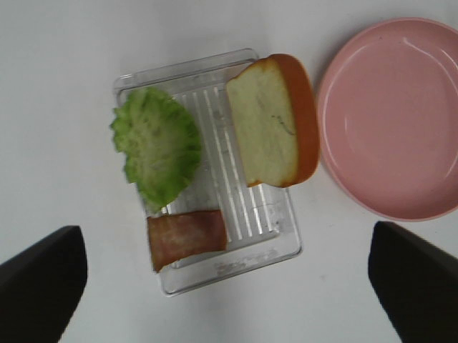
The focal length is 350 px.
Operator: A stop to keep the bacon from being dragged toward the gripper should go on which side of the bacon, left or right, in the camera's view? Format: JSON
Robot: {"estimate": "right"}
Operator: Are both of these false from the camera's view: 'the bacon is left of the gripper' and 'the gripper is right of the bacon'? Format: JSON
Robot: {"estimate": "no"}
